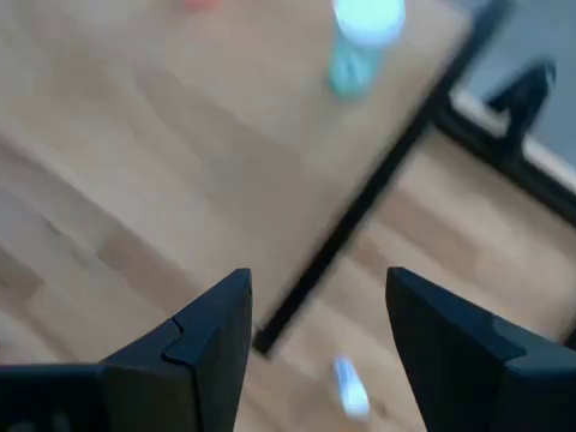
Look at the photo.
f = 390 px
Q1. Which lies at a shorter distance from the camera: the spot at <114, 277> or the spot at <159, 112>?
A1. the spot at <159, 112>

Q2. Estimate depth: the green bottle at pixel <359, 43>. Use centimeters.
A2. 14.8 cm

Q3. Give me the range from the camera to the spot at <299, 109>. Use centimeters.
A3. 20.4 cm

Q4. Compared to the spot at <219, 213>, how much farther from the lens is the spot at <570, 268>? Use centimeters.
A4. 14.1 cm

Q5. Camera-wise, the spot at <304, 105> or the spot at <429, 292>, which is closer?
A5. the spot at <429, 292>

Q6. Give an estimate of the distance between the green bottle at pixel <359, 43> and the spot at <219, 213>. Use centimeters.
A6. 10.4 cm

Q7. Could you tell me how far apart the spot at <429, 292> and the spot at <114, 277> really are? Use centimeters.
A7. 32.4 cm

